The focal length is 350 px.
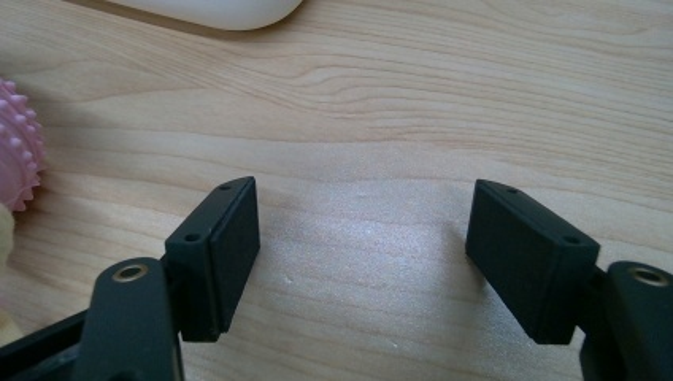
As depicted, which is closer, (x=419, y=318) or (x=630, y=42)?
(x=419, y=318)

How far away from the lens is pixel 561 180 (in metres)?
0.117

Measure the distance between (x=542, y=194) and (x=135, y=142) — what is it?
142mm

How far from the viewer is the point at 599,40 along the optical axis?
152 mm

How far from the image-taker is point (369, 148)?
4.82 inches

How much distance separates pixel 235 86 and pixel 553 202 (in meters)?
0.122

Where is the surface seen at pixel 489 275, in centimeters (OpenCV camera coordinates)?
(3.8, 2.1, 8.5)

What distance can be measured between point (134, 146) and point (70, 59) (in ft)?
0.196

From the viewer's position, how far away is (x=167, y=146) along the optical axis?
122 millimetres

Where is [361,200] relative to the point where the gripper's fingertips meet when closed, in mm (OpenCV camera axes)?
(-1, -3, 0)

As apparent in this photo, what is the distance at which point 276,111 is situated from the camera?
0.426ft

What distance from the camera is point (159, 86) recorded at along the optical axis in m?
0.136

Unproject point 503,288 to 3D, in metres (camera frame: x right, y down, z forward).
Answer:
(0.038, 0.022, 0.078)

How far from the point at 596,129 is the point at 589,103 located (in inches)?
0.51

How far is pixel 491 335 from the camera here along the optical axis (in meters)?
0.093

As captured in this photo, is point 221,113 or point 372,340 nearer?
point 372,340

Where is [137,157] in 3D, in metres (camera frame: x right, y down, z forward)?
(-0.069, -0.011, 0.120)

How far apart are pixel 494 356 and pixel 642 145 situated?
98 millimetres

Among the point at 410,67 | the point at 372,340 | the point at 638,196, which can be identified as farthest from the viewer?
the point at 410,67

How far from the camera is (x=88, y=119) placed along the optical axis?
0.128 meters

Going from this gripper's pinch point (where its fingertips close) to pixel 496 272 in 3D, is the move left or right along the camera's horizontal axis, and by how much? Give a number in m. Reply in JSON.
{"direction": "right", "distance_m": 0.028}

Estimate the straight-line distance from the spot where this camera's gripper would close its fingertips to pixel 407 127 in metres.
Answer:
0.037

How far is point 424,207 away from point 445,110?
4.3 centimetres

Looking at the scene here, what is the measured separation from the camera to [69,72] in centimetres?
14.0

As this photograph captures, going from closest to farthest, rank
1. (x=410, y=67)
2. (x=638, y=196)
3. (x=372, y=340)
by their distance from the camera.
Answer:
1. (x=372, y=340)
2. (x=638, y=196)
3. (x=410, y=67)

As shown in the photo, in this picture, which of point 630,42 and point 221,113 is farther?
point 630,42

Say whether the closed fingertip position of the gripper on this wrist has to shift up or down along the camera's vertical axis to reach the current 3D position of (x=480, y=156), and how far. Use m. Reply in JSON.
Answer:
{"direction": "up", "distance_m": 0.018}
